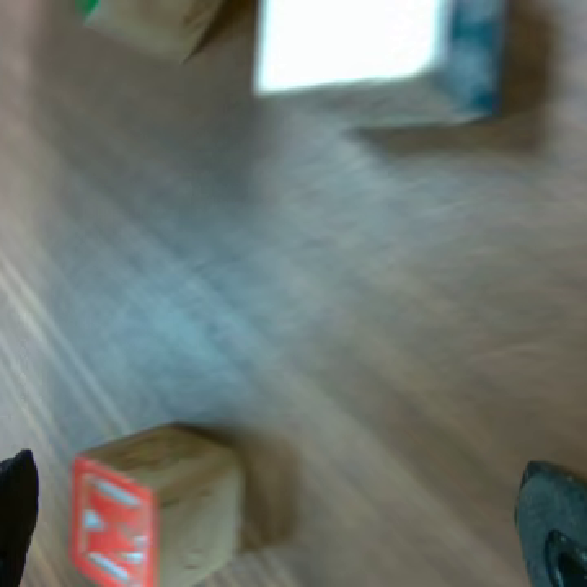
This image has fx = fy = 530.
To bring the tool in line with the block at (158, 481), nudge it left.
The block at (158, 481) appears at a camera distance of 4.6 inches.
